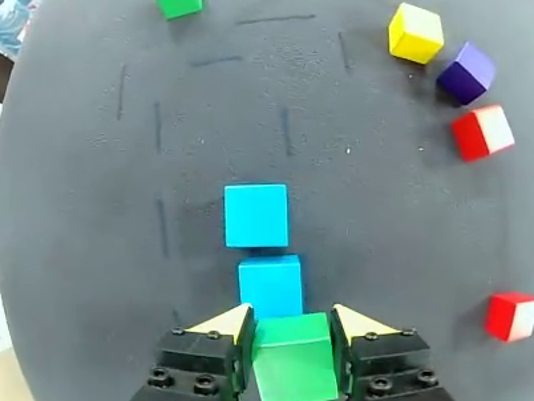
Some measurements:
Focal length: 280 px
If the green cube @ (292, 345) and the yellow cube @ (416, 36) swapped places, would the green cube @ (292, 345) end up farther from the camera than it is now?
yes
Turn the picture a quarter turn counterclockwise: would the yellow cube @ (416, 36) be above or below the green cube @ (292, 345)?
above
From the camera's view, the yellow cube @ (416, 36) is on which side of the green cube @ (292, 345): right or left?
right
Which statement about distance from the camera is false: the yellow cube @ (416, 36) is nearer or the green cube @ (292, 345) is nearer?
the yellow cube is nearer
